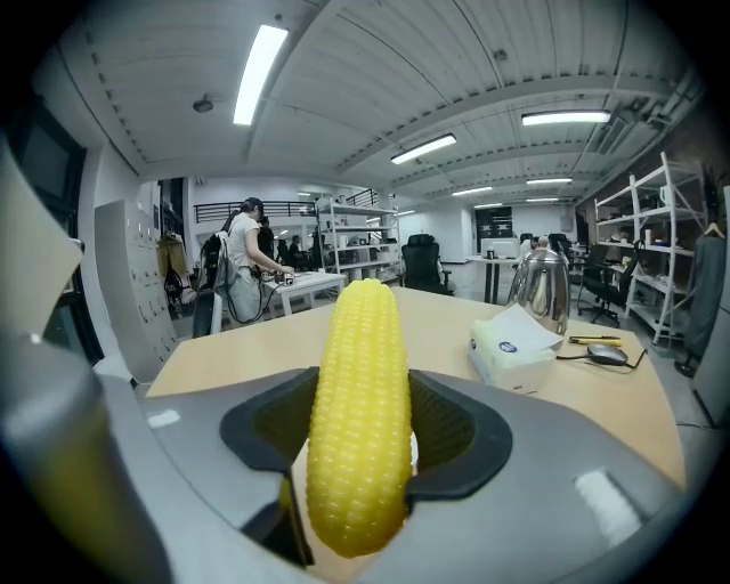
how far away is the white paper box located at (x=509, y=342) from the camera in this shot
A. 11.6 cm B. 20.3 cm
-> B
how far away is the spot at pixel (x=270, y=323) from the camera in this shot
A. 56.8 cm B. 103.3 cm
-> A
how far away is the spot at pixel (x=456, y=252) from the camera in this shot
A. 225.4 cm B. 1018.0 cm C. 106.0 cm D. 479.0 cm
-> D
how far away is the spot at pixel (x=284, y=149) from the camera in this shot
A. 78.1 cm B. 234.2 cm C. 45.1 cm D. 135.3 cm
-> B
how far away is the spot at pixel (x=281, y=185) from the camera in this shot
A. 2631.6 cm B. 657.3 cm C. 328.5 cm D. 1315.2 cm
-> B
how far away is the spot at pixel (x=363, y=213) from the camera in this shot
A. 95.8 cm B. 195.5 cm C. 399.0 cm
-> C
